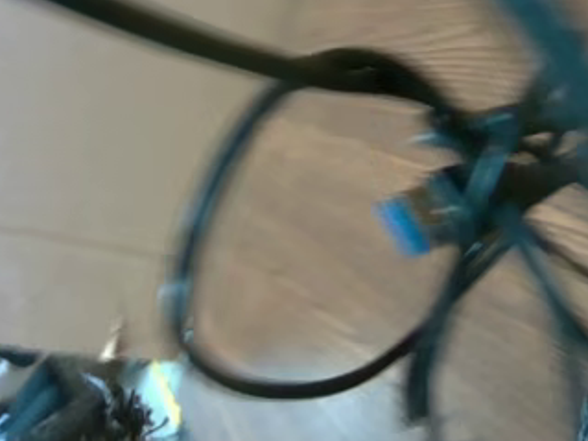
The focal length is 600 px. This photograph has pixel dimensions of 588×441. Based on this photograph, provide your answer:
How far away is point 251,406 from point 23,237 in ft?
1.132

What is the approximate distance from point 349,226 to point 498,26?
0.760ft

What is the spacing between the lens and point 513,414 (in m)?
0.370

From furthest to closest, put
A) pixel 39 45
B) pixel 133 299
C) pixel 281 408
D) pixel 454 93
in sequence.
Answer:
pixel 133 299 → pixel 39 45 → pixel 281 408 → pixel 454 93

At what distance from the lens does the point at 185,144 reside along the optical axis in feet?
2.668

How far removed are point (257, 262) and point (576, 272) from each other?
1.480 ft

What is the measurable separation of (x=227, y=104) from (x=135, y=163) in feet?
0.472

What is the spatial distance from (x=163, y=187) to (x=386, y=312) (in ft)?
1.365

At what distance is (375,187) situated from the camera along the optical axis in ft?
1.841

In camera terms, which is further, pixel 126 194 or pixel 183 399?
pixel 183 399

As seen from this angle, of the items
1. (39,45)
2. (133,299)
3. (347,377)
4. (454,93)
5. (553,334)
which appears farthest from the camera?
(133,299)

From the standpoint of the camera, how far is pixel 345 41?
67.9cm

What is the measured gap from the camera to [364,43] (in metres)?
0.639

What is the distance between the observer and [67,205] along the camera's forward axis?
0.772m

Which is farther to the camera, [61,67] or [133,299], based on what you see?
[133,299]

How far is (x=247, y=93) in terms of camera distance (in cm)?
83.3

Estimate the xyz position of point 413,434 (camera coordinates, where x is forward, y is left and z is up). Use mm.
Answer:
(446, -91, -160)

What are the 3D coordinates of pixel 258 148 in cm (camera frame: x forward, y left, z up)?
(82.3, 4.5, 9.8)

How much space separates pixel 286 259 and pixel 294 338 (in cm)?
9.5

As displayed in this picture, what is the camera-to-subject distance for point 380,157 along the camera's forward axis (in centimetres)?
56.2

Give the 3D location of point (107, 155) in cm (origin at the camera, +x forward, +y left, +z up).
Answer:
(77.6, 22.9, 8.1)

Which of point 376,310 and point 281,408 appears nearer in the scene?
point 376,310

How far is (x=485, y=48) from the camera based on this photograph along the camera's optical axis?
0.466 metres
